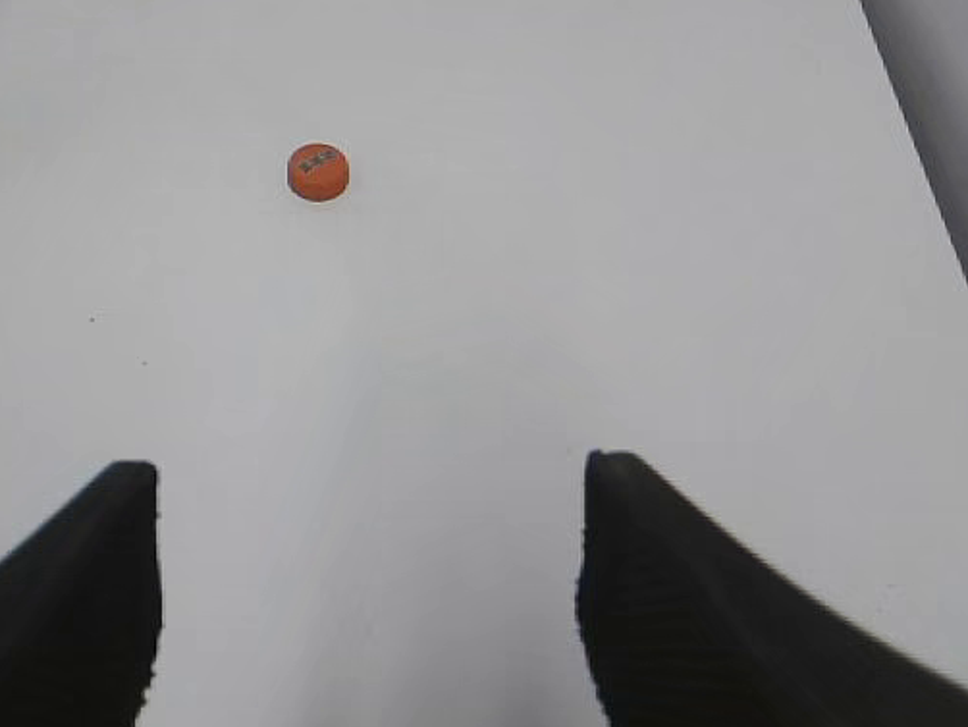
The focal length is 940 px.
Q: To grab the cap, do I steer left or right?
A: Left
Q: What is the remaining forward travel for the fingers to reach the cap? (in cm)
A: Roughly 34.4 cm
